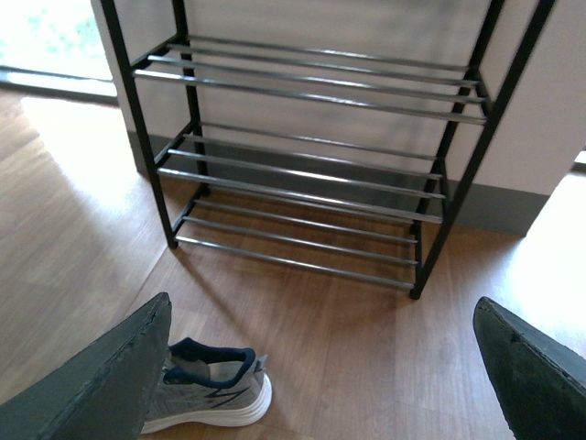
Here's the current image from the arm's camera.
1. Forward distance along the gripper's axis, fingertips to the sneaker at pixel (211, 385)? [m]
The sneaker at pixel (211, 385) is 0.218 metres ahead.
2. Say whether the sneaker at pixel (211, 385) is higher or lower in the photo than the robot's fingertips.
In the photo, the sneaker at pixel (211, 385) appears lower than the robot's fingertips.
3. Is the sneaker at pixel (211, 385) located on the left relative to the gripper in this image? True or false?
true
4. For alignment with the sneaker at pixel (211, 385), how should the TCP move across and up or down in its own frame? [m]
The gripper should go 0.112 metres left and 0.335 metres down.
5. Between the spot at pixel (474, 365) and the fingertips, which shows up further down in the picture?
The spot at pixel (474, 365) is further down in the picture.
